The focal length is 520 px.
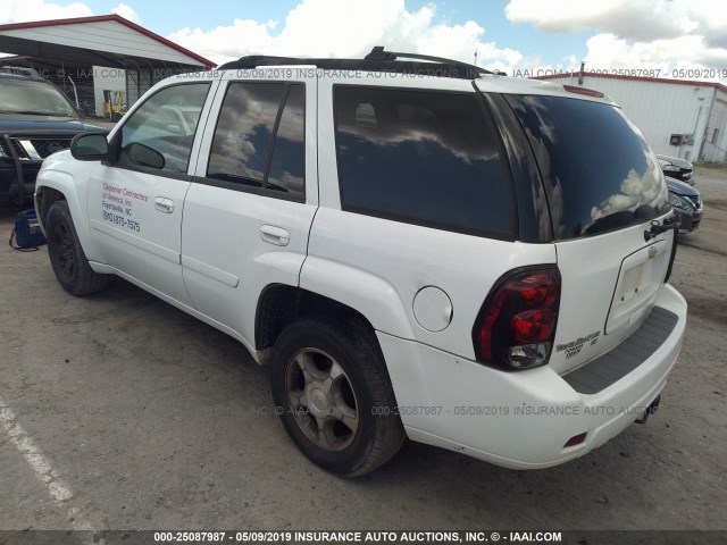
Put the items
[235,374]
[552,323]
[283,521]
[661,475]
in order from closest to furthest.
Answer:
[552,323] < [283,521] < [661,475] < [235,374]

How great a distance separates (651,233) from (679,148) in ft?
107

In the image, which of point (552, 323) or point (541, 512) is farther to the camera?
point (541, 512)

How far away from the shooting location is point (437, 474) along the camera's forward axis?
8.57 feet

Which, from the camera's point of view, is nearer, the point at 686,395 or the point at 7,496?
the point at 7,496

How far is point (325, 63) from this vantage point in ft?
8.26

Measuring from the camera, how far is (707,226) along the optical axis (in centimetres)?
1028

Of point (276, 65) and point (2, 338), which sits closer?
point (276, 65)

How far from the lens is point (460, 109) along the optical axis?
1985mm

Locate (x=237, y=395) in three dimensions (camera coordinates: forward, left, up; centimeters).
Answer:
(318, 76, -75)

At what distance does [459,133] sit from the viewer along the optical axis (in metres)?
1.97

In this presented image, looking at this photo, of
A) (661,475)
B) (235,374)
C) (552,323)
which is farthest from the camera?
(235,374)

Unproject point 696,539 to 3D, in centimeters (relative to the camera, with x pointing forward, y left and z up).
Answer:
(225, -143, -115)

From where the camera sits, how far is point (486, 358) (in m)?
1.83

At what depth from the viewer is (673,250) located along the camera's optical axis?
274 cm

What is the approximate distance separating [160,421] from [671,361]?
8.62 feet

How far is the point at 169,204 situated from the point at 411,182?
1667 mm

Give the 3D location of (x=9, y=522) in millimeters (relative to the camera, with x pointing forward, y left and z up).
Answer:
(2156, 1458, -1032)

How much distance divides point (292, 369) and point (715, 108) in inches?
1431

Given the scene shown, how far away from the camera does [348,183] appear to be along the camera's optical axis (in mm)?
2270

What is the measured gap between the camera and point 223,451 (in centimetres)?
267

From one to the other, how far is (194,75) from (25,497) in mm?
2399

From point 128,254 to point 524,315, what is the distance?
2.80 m
